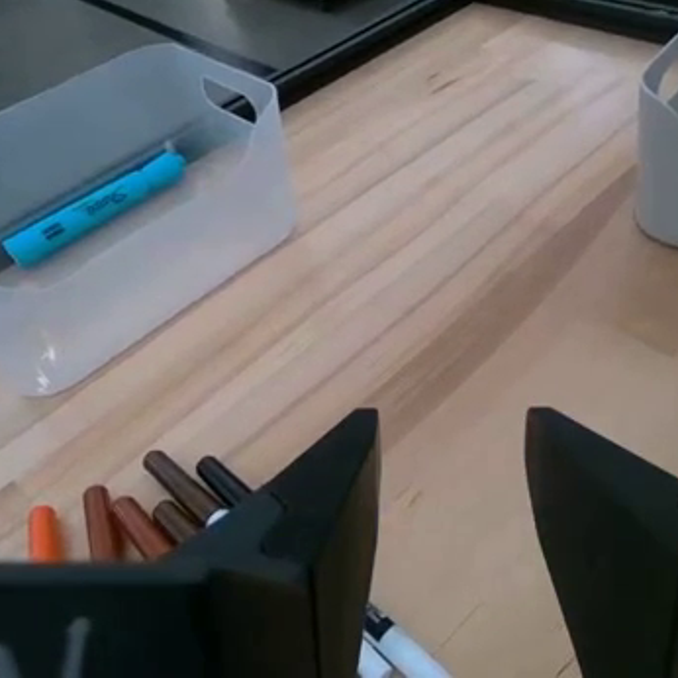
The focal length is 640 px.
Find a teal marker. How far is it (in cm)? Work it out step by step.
Position in the image: (83, 216)
Endpoints: (13, 256), (184, 161)
Size in pixels = √((184 − 13)² + (256 − 161)²) = 196 px
Actual size ≈ 11.9 cm
Depth = focal length × actual size / size in pixels = 640 × 11.9 / 196 = 38.9 cm
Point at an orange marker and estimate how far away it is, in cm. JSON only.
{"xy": [44, 520], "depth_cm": 25.7}
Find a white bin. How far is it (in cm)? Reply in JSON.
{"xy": [48, 318], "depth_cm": 29.0}
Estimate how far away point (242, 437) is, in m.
0.284
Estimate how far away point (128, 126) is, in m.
0.408
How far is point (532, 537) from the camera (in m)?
0.236
